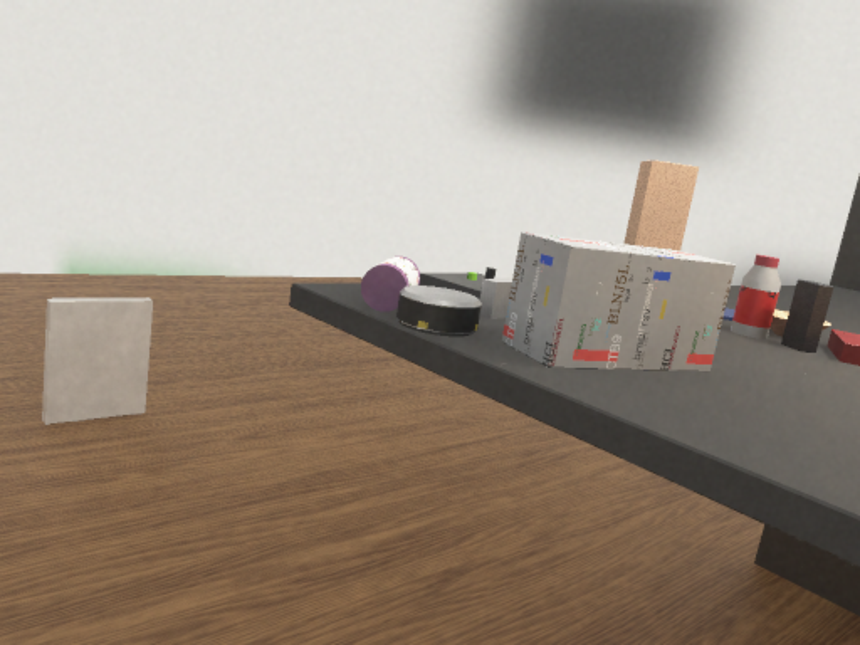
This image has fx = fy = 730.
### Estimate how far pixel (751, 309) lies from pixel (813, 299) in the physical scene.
81mm.

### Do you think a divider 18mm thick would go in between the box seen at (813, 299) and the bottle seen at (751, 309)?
Yes.

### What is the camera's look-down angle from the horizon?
12°.

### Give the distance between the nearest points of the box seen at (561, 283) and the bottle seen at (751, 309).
252mm.

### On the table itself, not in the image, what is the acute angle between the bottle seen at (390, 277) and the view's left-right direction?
82°.

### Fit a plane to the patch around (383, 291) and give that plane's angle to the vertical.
0°.

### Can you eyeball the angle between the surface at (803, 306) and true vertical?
1°.

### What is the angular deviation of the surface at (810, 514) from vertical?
0°.

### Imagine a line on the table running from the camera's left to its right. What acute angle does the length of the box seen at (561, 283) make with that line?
24°.

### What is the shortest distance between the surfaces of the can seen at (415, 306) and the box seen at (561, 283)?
29mm.

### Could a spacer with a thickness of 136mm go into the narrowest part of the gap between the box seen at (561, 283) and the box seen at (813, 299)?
Yes.

